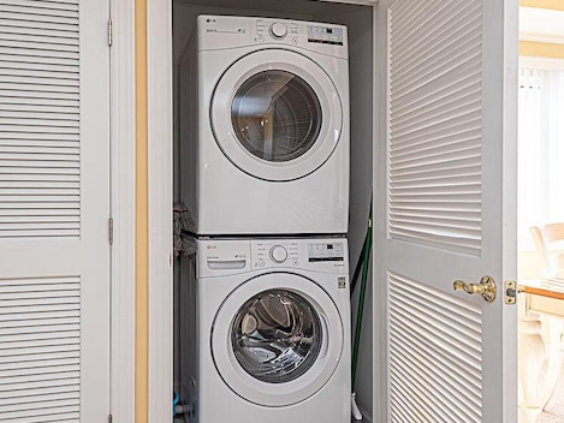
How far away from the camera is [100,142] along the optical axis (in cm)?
199

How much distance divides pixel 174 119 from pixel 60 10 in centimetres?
131

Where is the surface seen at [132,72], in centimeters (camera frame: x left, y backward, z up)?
(53, -200, 49)

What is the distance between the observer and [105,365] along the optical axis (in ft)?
6.64

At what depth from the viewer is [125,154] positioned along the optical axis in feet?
6.58

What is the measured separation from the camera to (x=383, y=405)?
2349mm

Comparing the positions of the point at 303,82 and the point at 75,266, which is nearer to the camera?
the point at 75,266

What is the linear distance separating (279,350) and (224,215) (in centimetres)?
66

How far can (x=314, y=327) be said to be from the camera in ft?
8.08

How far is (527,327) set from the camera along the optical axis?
9.38 ft

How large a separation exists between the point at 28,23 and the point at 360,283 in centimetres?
180

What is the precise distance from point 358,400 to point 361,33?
180cm

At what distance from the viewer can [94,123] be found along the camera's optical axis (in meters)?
1.97

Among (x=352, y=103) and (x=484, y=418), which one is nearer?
(x=484, y=418)

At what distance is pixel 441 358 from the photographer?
6.03 ft

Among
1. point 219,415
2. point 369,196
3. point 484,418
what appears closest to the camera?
point 484,418

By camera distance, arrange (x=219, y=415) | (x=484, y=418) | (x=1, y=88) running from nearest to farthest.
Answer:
(x=484, y=418) → (x=1, y=88) → (x=219, y=415)

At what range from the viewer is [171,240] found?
2114 mm

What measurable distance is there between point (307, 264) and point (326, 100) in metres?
0.69

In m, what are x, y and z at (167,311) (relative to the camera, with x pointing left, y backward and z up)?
(0.42, -2.09, -0.37)

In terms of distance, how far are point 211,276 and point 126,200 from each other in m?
0.48

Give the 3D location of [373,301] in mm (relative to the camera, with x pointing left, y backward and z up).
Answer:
(-382, -2450, -375)
